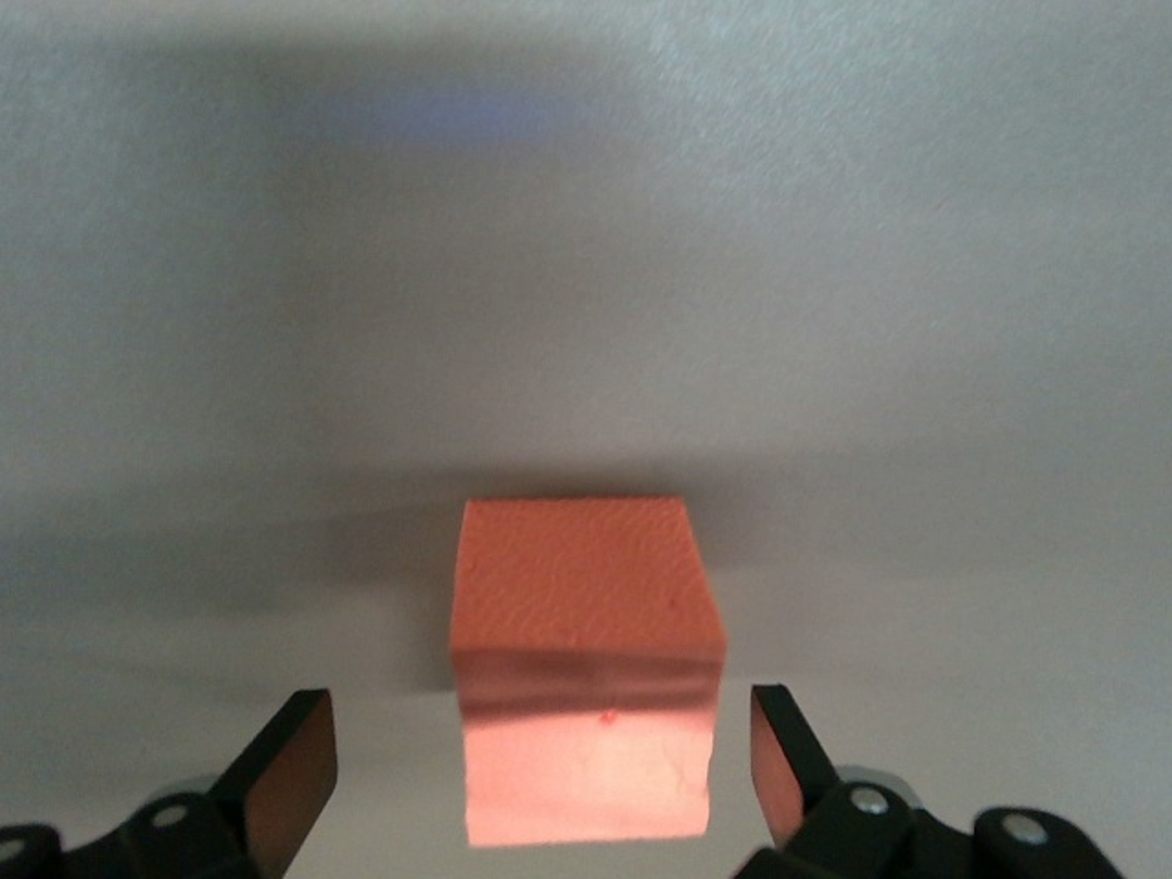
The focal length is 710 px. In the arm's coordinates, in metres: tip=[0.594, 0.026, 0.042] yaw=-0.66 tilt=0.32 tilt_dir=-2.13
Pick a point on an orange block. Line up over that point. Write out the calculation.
Orange block: at (583, 671)
Going straight down, the gripper lands at: (543, 700)
Gap right in the image: about 0.009 m
Gap up in the image: about 0.019 m
Image right, in the arm's axes = (cos(yaw), sin(yaw)) = (cos(-0.66), sin(-0.66)) = (0.790, -0.613)
Image up, in the arm's axes = (-sin(yaw), cos(yaw)) = (0.613, 0.790)
Move = gap right * image right + gap up * image up = 0.009 * (0.790, -0.613) + 0.019 * (0.613, 0.790) = (0.019, 0.009) m
Goal = tip + move = (0.594, 0.026) + (0.019, 0.009) = (0.613, 0.035) m
Length of the move = sqrt(0.019^2 + 0.009^2) = 0.021 m
Lined up to begin with (within 0.02 m)? 0.021 >= 0.02, so no
